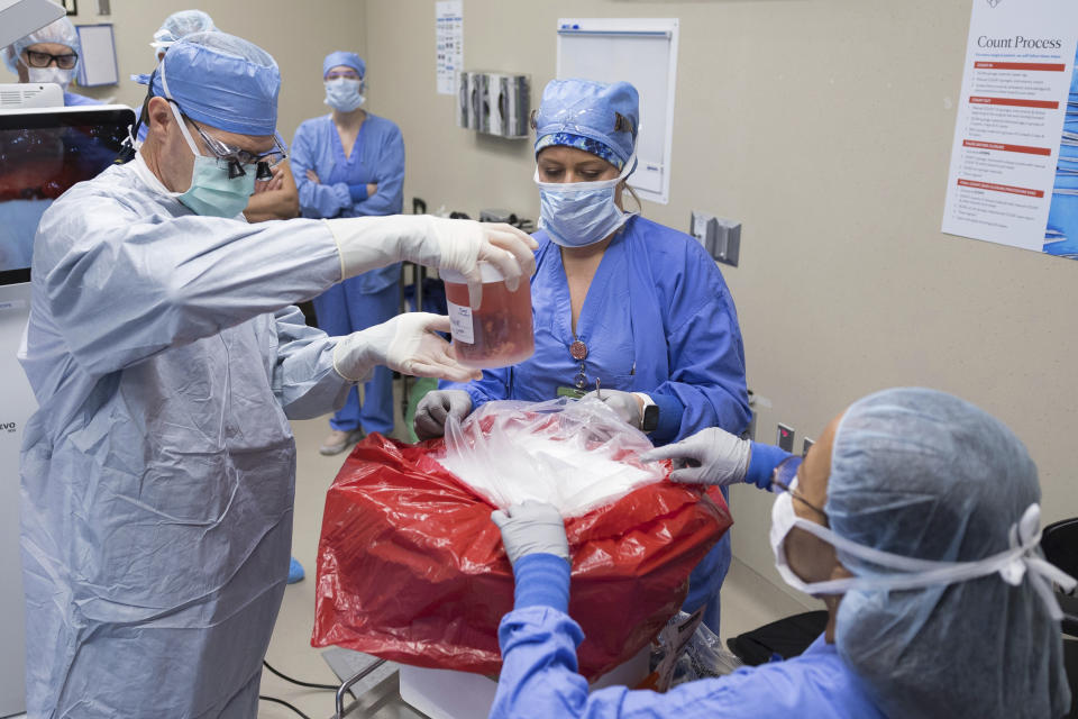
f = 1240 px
Operator: Could you estimate how far the white ice inside bag at (x=548, y=455) is from the camera, in centimetres?
Robot: Looking through the camera, the white ice inside bag at (x=548, y=455) is about 179 cm away.
Operator: Could you estimate how far the red biohazard bag at (x=463, y=569) is from the camera, in centimetres?
Robot: Looking through the camera, the red biohazard bag at (x=463, y=569) is about 160 cm away.
Operator: Could you estimate how far the spot at pixel (x=2, y=374) is from the camera, in centimetres?
Robot: Looking through the camera, the spot at pixel (x=2, y=374) is about 248 cm away.
Operator: Could you estimate how far the surgical mask at (x=213, y=182) is from the camera, in centimetres?
Robot: Looking through the camera, the surgical mask at (x=213, y=182) is about 188 cm away.
